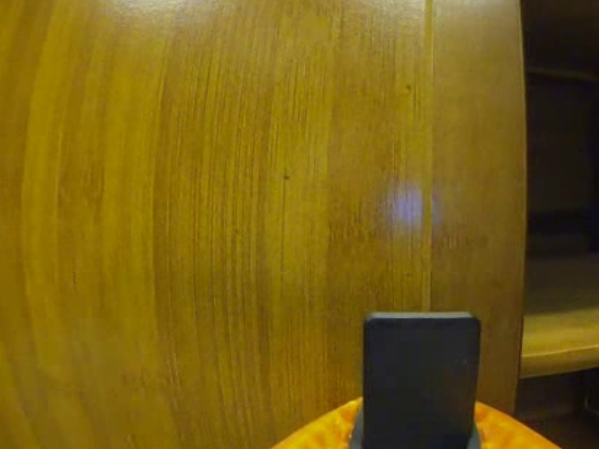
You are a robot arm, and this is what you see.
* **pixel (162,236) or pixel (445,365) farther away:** pixel (162,236)
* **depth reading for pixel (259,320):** 144 millimetres
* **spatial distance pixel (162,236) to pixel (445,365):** 94 millimetres
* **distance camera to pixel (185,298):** 145 millimetres
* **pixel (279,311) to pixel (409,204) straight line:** 55 millimetres
